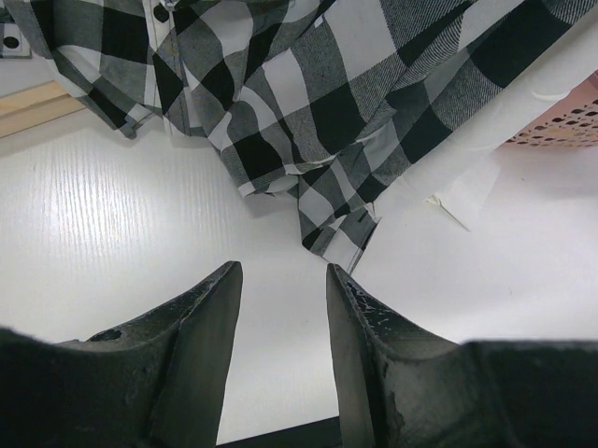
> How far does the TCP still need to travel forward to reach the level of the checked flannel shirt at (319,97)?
12.6 cm
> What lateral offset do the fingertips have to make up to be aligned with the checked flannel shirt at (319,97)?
Right: 1.0 cm
